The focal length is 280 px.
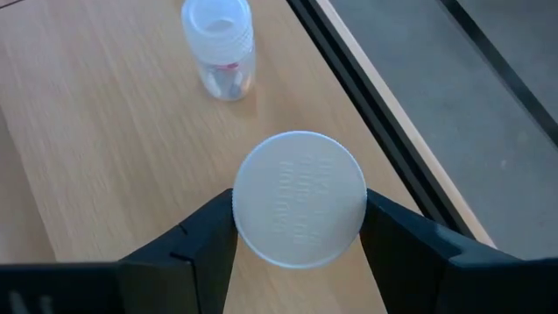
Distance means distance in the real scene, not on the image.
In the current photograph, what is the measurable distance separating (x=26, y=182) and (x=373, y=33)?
1264 mm

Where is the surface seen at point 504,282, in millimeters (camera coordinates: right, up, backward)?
(38, -21, -47)

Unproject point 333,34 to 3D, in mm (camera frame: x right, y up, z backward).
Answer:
(38, 85, -198)

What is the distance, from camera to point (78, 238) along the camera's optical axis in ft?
0.49

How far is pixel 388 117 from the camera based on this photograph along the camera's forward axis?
7.41 inches

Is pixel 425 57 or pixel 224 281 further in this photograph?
pixel 425 57

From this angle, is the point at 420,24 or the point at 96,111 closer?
the point at 96,111

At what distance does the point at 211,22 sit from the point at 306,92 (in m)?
0.08

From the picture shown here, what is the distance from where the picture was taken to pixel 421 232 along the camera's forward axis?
0.234ft

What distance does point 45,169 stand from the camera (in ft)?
0.52

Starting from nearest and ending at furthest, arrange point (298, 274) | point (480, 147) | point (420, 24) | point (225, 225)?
point (225, 225), point (298, 274), point (480, 147), point (420, 24)

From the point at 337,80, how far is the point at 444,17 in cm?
135.4

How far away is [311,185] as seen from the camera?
0.09 metres

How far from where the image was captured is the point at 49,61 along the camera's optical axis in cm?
17.3

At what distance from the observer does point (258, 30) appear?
0.19m

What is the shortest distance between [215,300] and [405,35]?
134.6cm

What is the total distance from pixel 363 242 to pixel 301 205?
0.03 meters

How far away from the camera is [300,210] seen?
0.298 ft

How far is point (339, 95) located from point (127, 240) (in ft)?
0.49

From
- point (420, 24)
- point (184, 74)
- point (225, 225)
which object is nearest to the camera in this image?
point (225, 225)

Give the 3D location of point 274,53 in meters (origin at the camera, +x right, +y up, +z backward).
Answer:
(-0.003, 0.067, -0.184)

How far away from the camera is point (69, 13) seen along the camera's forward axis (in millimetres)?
181

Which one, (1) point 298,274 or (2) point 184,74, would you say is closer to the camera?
(1) point 298,274
